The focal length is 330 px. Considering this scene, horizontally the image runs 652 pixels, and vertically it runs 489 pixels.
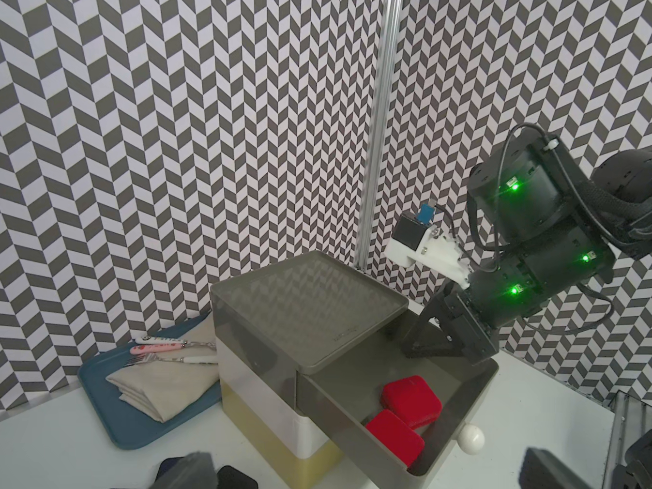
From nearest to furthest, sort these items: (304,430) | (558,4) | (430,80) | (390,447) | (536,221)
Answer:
(536,221) → (390,447) → (304,430) → (558,4) → (430,80)

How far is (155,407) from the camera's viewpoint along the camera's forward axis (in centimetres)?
48.5

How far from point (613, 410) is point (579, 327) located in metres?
0.161

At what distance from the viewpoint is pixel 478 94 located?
2.245 ft

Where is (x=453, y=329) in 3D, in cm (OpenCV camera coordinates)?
(12.4, 7.8, 29.9)

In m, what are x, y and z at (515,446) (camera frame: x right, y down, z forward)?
(0.316, 0.314, 0.490)

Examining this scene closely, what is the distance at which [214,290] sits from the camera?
42.6cm

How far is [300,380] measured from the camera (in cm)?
34.2

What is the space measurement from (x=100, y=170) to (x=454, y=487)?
2.162ft

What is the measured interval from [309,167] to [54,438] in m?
0.617

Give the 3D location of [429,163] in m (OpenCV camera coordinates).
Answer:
(0.257, -0.179, 0.788)

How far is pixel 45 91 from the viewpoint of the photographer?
1.430 ft

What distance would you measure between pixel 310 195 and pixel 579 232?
1.962ft

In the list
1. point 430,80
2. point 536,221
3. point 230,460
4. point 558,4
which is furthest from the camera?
point 430,80

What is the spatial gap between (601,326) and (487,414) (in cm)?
31.0

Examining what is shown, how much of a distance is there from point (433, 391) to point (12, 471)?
548mm

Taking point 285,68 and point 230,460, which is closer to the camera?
point 230,460

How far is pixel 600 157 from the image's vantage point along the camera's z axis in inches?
22.28

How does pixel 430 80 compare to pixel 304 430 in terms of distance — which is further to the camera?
pixel 430 80

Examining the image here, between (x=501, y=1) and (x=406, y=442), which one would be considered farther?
(x=501, y=1)

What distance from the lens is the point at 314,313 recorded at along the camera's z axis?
1.354 feet

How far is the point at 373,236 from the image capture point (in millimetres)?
945

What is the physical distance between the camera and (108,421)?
0.480 metres
